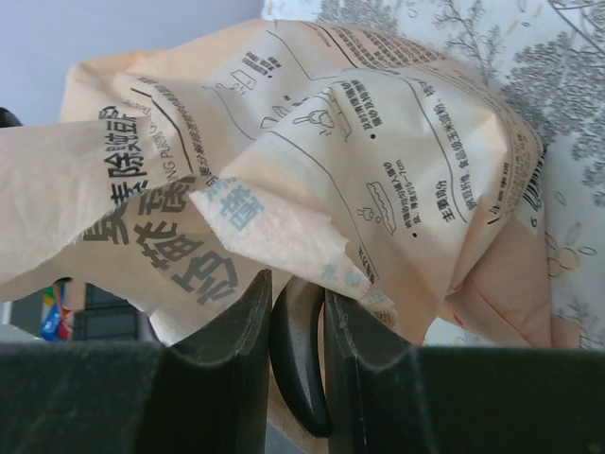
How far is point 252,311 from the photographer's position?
99mm

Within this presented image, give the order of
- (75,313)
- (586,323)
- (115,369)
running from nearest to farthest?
1. (115,369)
2. (586,323)
3. (75,313)

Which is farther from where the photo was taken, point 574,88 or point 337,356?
point 574,88

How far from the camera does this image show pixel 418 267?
0.155m

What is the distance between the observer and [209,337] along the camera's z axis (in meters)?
0.081

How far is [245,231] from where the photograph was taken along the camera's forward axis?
116mm

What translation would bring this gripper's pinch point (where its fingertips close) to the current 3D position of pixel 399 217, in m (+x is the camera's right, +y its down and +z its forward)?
(0.042, -0.025, 0.006)

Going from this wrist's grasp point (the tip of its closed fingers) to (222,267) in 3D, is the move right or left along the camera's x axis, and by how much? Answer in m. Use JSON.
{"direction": "left", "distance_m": 0.032}

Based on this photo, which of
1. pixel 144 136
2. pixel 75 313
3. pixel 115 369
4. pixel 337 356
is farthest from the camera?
pixel 75 313

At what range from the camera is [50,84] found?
594mm

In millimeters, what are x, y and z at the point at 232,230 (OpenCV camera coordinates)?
(-22, 0, 116)

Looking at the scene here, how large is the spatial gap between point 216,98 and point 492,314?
16.2cm

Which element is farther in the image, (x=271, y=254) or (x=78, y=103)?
(x=78, y=103)

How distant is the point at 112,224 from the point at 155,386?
4.40 inches

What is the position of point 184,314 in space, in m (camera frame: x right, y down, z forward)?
(-0.047, 0.033, 0.146)

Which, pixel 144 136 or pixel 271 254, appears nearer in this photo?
pixel 271 254

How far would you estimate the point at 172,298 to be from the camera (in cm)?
14.7

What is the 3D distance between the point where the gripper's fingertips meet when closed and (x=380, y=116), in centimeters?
7.4

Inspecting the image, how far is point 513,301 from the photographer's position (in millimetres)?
172

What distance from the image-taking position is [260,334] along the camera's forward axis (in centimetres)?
8.4

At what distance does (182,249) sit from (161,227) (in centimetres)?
1.3

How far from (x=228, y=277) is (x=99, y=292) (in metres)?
2.568

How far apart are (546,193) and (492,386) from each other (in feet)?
0.578

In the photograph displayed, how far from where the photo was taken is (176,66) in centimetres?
18.0

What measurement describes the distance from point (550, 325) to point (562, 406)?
0.565 ft

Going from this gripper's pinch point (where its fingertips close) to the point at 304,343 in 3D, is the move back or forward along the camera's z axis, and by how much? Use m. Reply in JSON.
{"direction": "back", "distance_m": 0.036}

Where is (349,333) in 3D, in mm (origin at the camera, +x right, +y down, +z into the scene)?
(11, 23, 84)
